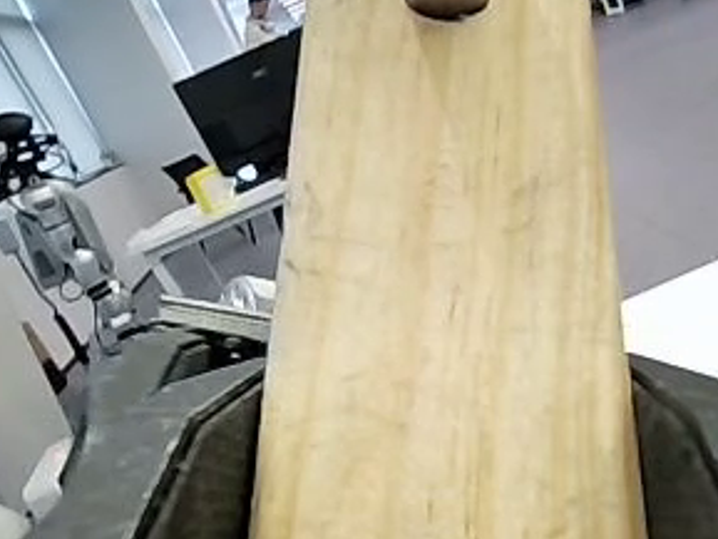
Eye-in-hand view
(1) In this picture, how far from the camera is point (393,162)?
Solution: 9.2 cm.
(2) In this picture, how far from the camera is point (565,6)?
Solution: 9.9 cm.
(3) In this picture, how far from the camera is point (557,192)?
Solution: 8.7 cm.
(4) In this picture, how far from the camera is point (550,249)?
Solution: 8.5 cm.
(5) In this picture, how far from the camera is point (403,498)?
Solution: 7.5 cm.
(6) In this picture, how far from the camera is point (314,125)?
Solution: 9.7 cm.
